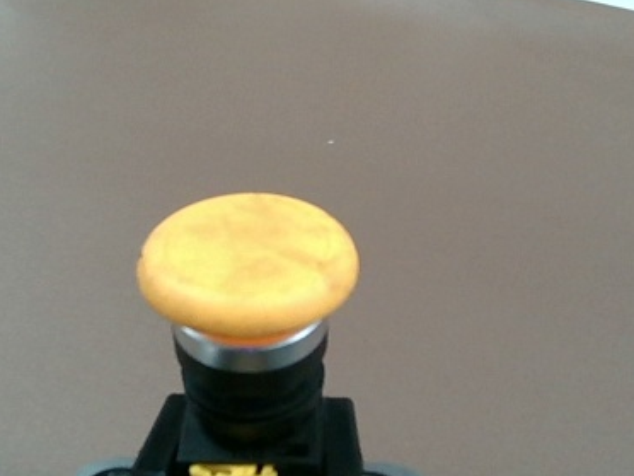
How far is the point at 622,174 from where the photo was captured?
34.5 centimetres

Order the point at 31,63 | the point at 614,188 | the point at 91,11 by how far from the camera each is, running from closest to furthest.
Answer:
the point at 614,188 → the point at 31,63 → the point at 91,11

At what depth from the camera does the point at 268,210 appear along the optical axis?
0.403 ft

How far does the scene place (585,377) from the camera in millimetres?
239

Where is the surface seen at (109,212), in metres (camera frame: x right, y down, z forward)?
(-0.095, -0.012, 0.302)

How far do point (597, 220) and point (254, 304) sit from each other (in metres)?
0.253

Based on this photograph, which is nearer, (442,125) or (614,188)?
(614,188)

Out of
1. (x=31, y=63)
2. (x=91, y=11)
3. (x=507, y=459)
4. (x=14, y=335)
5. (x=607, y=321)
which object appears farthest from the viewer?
(x=91, y=11)

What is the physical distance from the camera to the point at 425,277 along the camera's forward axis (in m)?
0.278

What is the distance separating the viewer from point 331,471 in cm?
12.7

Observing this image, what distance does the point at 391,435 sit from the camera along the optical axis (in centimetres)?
21.6

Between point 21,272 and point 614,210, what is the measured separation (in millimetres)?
271

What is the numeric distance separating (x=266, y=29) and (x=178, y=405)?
1.234 ft

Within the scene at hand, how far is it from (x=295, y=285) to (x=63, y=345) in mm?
162

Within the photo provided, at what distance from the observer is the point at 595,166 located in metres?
0.351

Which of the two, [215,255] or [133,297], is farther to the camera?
[133,297]

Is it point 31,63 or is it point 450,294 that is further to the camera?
point 31,63

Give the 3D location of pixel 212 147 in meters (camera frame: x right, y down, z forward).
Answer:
(-0.056, -0.048, 0.350)

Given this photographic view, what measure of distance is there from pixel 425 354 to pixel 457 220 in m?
0.085

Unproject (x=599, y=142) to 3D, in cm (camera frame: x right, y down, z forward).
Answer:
(15.8, -5.4, 37.1)

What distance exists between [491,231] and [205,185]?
0.451 ft

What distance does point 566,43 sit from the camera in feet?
1.565

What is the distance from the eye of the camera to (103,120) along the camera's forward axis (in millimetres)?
369
